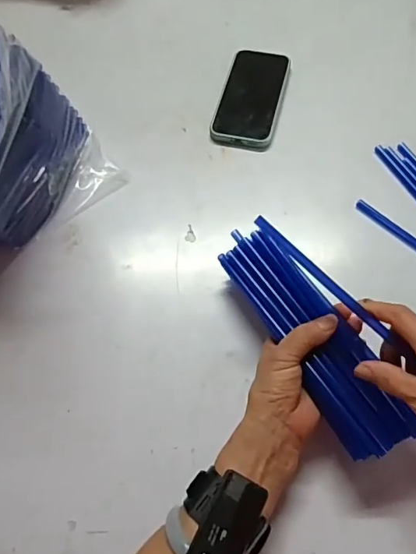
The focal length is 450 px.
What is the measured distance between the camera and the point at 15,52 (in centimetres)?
44.5

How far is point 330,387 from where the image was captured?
14.65 inches

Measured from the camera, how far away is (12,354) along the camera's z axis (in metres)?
0.451

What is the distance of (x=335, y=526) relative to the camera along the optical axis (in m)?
0.381

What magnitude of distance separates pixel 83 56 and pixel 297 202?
0.377m

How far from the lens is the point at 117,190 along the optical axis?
53.8 cm

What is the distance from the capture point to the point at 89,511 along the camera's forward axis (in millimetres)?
394

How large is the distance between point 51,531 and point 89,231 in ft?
0.965

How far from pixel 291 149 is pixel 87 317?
1.013ft

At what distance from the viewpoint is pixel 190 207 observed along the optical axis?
1.722ft

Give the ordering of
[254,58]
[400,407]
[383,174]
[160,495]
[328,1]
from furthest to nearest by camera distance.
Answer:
[328,1] → [254,58] → [383,174] → [160,495] → [400,407]

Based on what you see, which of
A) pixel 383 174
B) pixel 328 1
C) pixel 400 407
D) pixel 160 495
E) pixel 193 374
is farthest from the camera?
pixel 328 1

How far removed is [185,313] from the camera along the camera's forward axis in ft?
1.529

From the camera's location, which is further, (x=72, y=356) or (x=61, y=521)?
(x=72, y=356)

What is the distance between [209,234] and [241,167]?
0.100m

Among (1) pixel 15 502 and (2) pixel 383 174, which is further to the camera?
(2) pixel 383 174

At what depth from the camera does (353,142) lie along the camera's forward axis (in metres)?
0.548

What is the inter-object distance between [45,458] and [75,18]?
0.621 m

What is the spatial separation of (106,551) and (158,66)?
57.7 centimetres

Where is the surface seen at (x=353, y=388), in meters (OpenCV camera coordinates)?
(0.119, 0.091, 0.369)

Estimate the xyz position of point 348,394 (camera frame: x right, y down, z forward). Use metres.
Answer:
(0.115, 0.096, 0.368)

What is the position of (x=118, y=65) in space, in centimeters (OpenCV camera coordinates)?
(-12.5, -29.5, 63.5)

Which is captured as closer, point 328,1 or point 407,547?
point 407,547
